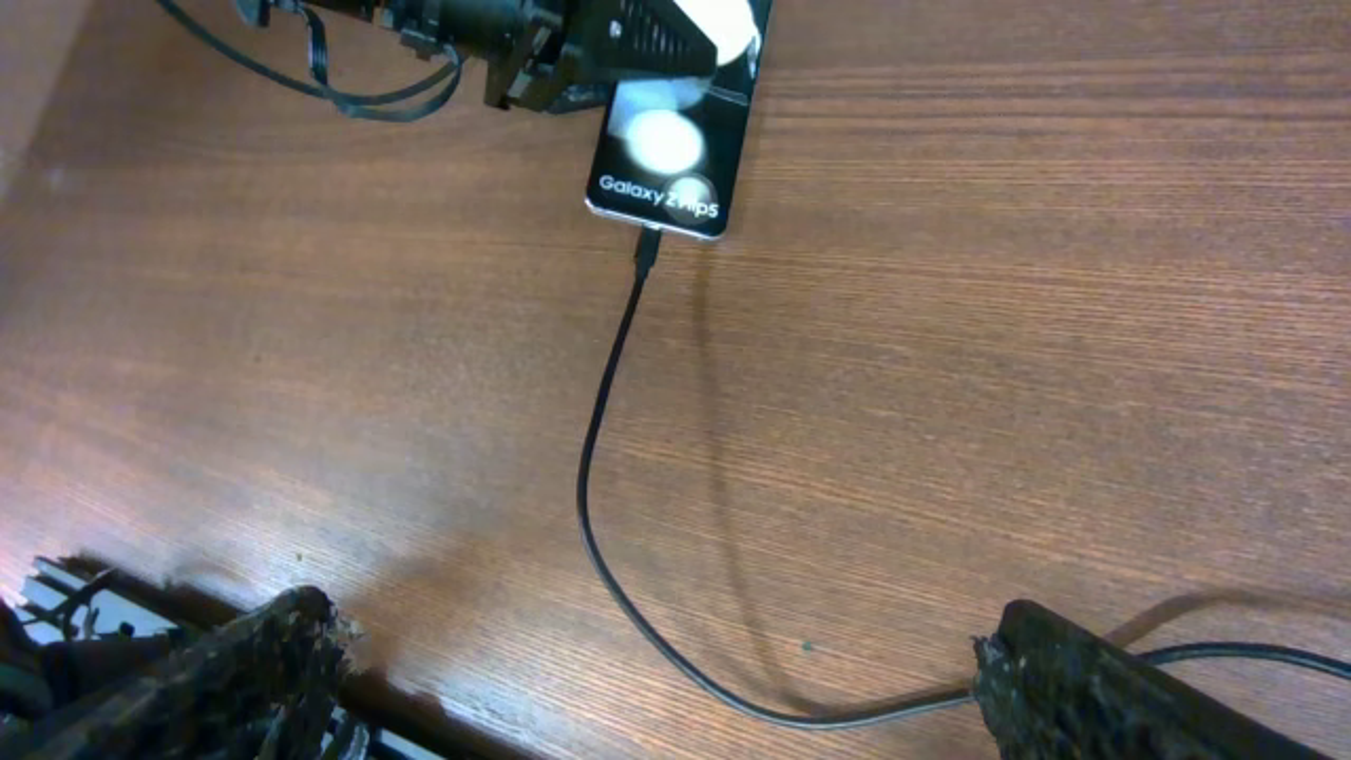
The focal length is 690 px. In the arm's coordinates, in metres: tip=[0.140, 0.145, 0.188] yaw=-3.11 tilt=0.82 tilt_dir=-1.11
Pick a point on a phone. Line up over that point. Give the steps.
Phone: pixel (672, 129)
Spot straight below the gripper: (875, 603)
Gap right in the image ≈ -0.081 m
Gap up in the image ≈ 0.229 m
Image right, in the arm's axes = (cos(yaw), sin(yaw)) = (cos(-3.11), sin(-3.11)) = (-1.000, -0.032)
Image up, in the arm's axes = (-sin(yaw), cos(yaw)) = (0.032, -1.000)
Move = gap right × image right + gap up × image up = -0.081 × (-1.000, -0.032) + 0.229 × (0.032, -1.000) = (0.088, -0.226) m
Goal = tip + move = (0.140, 0.145) + (0.088, -0.226) = (0.228, -0.081) m
Length of the move = √(0.088² + (-0.226)²) = 0.243 m
Already lined up (within 0.02 m)? 0.243 ≥ 0.02, so no
